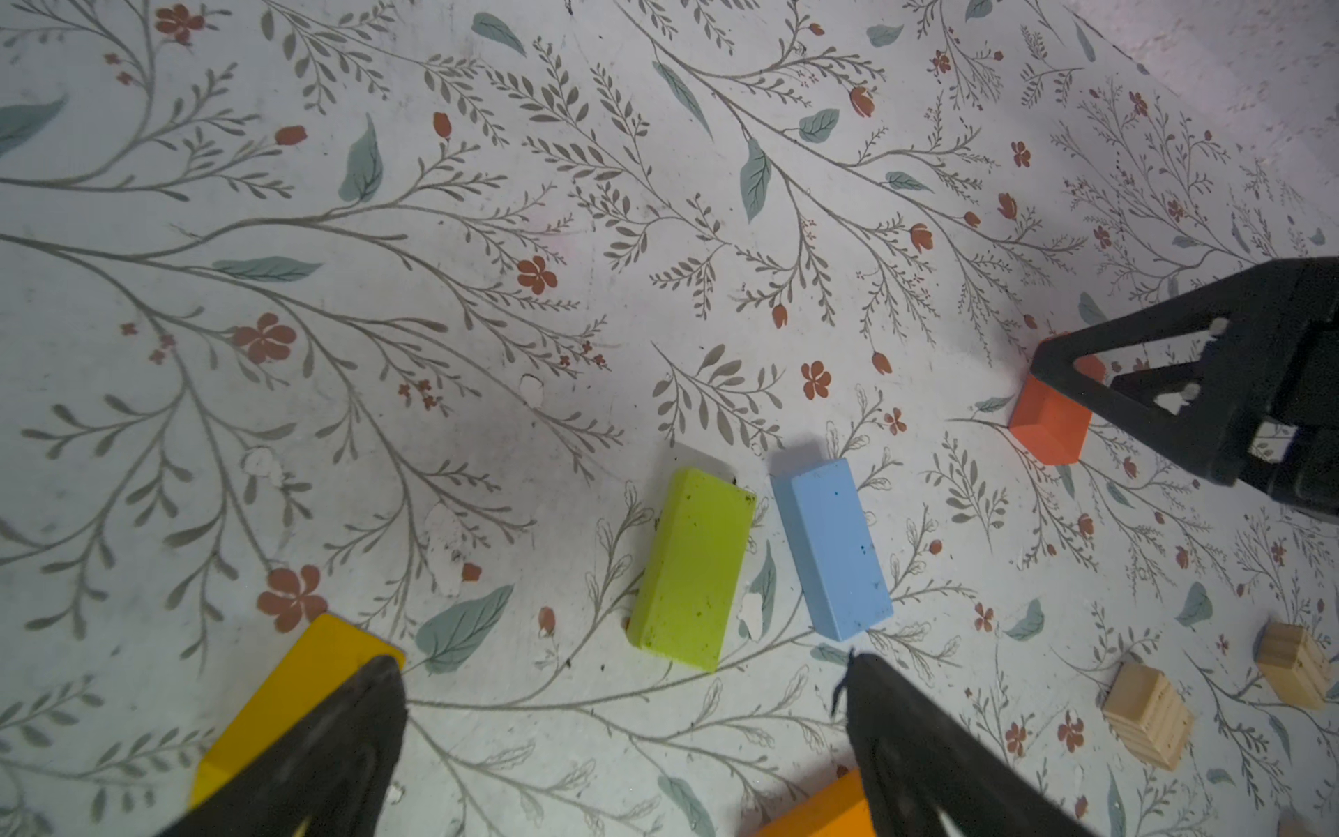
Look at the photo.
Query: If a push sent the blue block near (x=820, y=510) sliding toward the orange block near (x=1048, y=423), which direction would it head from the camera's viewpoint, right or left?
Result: right
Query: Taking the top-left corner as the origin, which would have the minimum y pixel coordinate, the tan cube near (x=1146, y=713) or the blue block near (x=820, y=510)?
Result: the blue block
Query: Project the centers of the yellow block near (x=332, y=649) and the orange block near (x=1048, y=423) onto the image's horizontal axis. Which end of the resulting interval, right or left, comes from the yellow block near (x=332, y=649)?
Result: left
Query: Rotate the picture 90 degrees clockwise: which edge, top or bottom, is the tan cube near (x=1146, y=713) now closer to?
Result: bottom
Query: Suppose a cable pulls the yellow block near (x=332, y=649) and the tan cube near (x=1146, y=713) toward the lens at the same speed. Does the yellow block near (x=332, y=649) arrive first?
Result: yes
